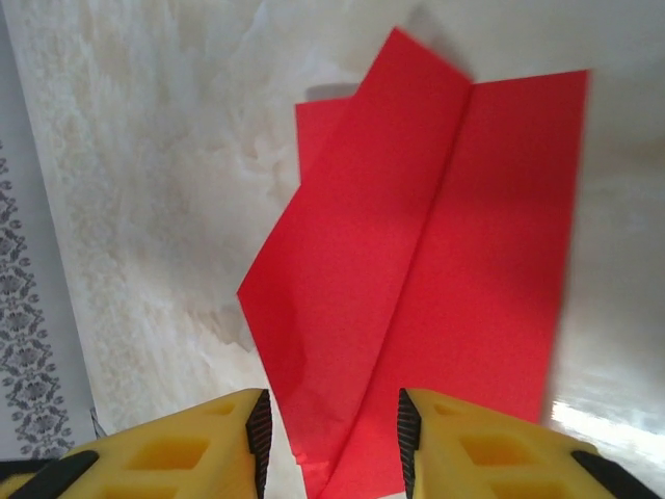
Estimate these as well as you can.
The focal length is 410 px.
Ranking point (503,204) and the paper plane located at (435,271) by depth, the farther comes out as the paper plane located at (435,271).
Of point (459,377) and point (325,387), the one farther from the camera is point (325,387).
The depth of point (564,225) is 0.101 m.
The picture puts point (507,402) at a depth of 0.121 m.
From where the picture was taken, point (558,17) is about 0.093 m away.
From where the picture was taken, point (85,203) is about 0.442 m away.
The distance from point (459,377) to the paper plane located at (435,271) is 0.035 m.
